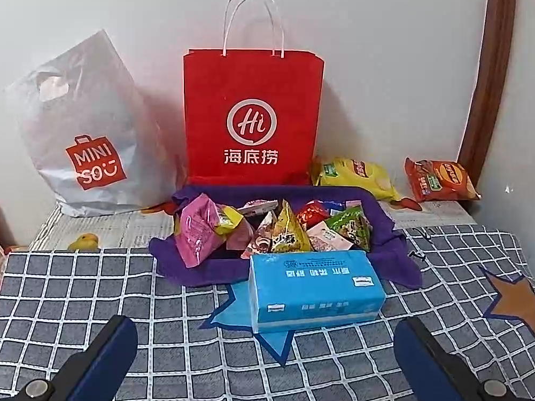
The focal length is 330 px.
1. Does the white plastic bag at pixel 91,135 or the blue tissue pack sit farther from the camera?
a: the white plastic bag b: the blue tissue pack
a
2. Width of the blue tissue pack please.
a: 0.095 m b: 0.046 m
a
3. Which of these two is further from the camera: the yellow chip bag at pixel 343,171, the red paper bag at pixel 251,103?
a: the red paper bag b: the yellow chip bag
b
